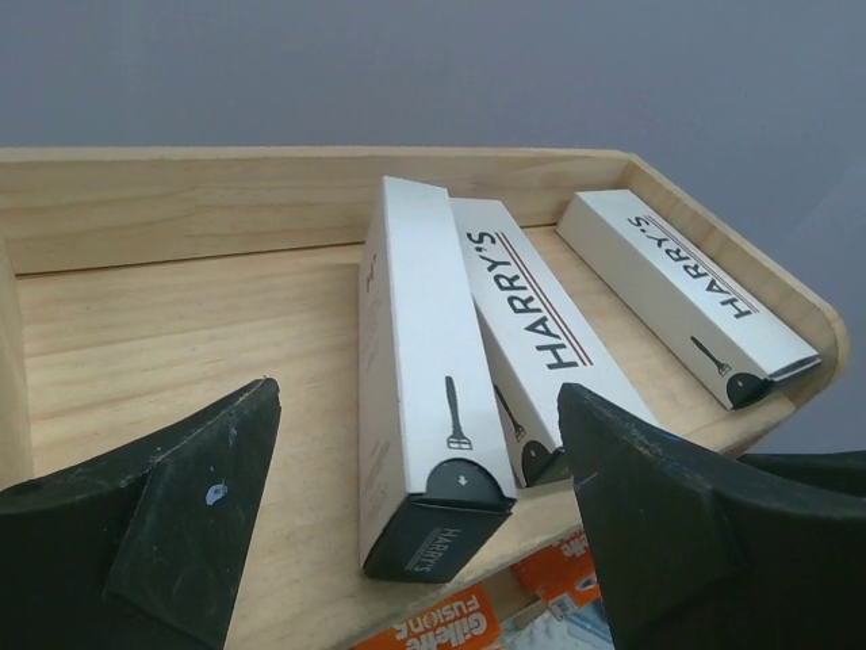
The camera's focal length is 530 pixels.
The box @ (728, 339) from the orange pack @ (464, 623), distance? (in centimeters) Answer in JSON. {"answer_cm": 25.0}
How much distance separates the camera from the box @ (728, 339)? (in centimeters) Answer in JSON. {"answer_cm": 28.6}
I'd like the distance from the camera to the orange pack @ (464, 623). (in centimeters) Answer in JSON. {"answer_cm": 35.9}
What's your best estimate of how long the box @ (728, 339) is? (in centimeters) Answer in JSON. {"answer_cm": 16.6}
